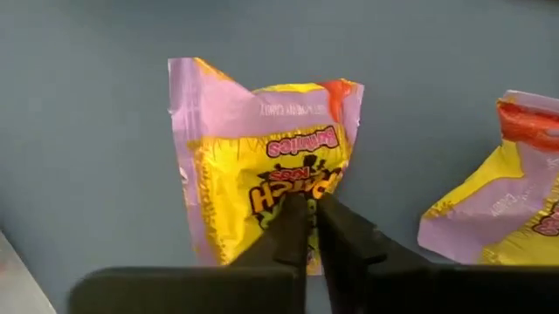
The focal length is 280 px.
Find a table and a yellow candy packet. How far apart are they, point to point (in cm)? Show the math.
Table: at (79, 105), depth: about 13.8 cm
Yellow candy packet: at (266, 170), depth: about 9.1 cm
Offset in the image plane: about 9.9 cm
Depth offset = 13.8 - 9.1 = 4.7 cm
Total distance = sqrt(offset in the image plane^2 + depth offset^2) = sqrt(9.9^2 + 4.7^2) = 11.0 cm
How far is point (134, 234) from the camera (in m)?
0.13
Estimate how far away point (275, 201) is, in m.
0.10
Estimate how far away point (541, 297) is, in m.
0.04
